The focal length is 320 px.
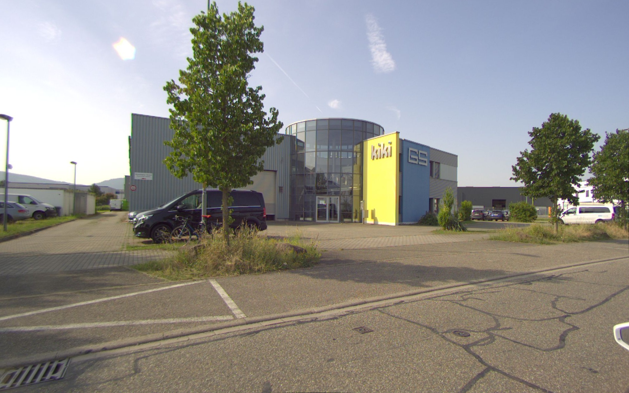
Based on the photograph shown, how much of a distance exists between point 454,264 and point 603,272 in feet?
10.5

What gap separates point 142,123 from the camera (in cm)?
2453

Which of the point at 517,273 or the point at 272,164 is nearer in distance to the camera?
the point at 517,273

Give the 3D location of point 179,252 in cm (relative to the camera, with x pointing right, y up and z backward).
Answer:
(-319, -121, -747)

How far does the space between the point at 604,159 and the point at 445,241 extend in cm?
1379

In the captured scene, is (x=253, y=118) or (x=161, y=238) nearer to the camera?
(x=253, y=118)

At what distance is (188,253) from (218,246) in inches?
30.2

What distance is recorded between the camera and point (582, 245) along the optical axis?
12.3 metres

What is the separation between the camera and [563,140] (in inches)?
574

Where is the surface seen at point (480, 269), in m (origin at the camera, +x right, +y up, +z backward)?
(3.88, -1.60, -7.68)

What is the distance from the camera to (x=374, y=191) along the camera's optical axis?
2717 cm

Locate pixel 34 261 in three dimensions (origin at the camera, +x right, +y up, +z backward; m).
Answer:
(-6.64, -1.40, -7.58)

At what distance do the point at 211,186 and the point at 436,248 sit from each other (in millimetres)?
7258

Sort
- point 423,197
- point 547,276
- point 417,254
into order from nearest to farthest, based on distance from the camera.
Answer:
point 547,276
point 417,254
point 423,197

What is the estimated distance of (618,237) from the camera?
15363 millimetres

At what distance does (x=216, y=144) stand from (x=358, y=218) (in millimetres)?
22713

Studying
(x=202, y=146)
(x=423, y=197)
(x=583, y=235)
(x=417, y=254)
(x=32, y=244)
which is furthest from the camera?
(x=423, y=197)

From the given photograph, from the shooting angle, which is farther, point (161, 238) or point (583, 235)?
point (583, 235)

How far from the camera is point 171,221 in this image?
9991mm

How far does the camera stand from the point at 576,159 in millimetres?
14532

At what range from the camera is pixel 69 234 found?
13.7m

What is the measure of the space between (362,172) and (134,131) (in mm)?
18471

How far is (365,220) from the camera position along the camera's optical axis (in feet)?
92.2
